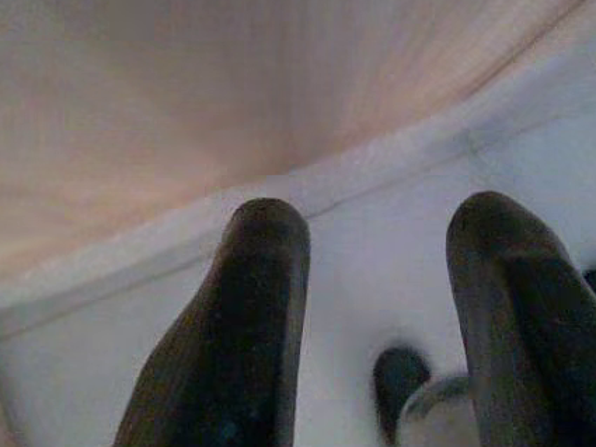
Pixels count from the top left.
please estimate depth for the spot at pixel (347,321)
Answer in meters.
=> approximately 0.619 m
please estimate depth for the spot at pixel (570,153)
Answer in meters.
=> approximately 0.612 m
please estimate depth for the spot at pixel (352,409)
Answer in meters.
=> approximately 0.611 m
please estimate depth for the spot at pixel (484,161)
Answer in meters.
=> approximately 0.615 m
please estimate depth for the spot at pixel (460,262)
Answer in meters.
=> approximately 0.093 m
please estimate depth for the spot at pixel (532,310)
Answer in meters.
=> approximately 0.066 m
